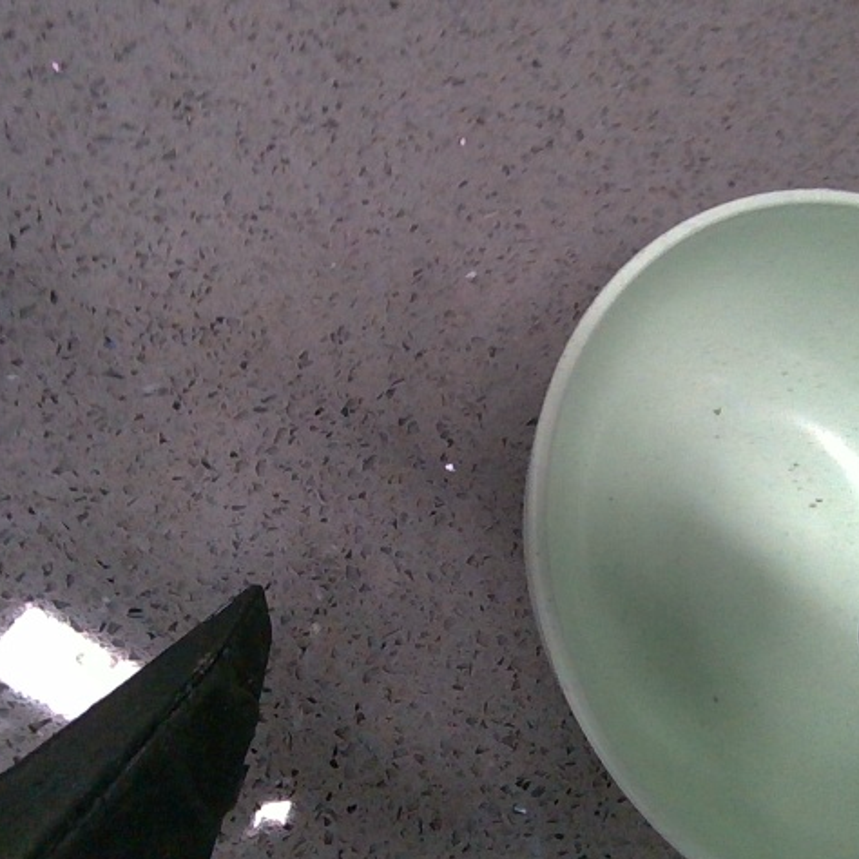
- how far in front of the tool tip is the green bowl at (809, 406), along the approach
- 0.086 m
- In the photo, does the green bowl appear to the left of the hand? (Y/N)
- N
